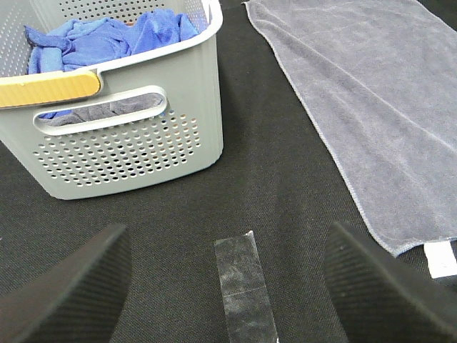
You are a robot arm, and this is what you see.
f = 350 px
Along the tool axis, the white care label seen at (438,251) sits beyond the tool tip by 20.1 cm.
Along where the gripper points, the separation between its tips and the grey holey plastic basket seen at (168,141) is 27.2 cm.
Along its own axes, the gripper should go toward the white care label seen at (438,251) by 21.9 cm right and 14.9 cm down.
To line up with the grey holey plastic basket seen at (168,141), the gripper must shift left.
